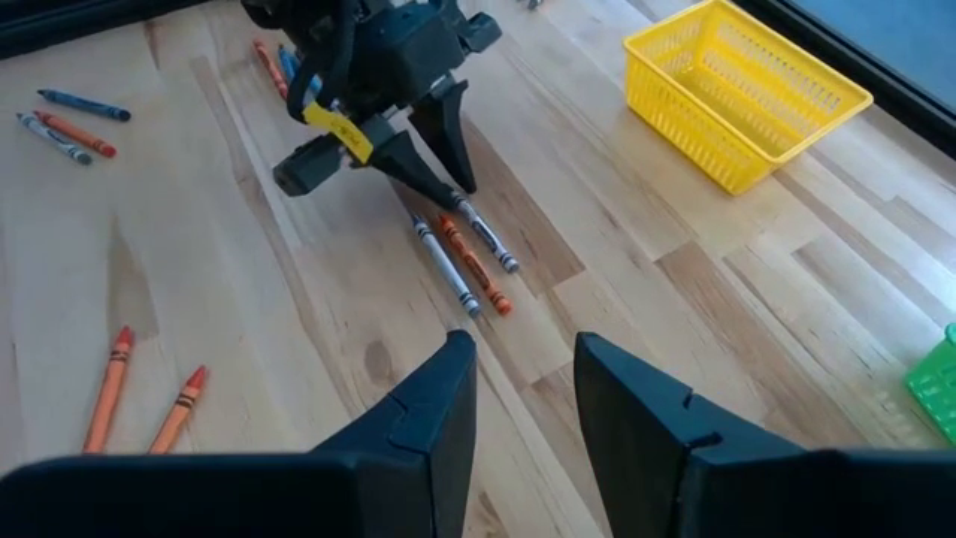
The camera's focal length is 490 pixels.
If this photo were flipped left to right, would the orange-red crayon @ [97, 432] appear to the right or left of the grey crayon @ [423, 230]? right
An arrow in the image starts at the grey crayon @ [423, 230] and ends at the orange-red crayon @ [97, 432]. Ignoring vertical movement, which way does it point, right or left? left
If this photo were turned upside down, which would then appear higher in it: the orange-red crayon @ [97, 432] or the grey crayon @ [423, 230]? the orange-red crayon
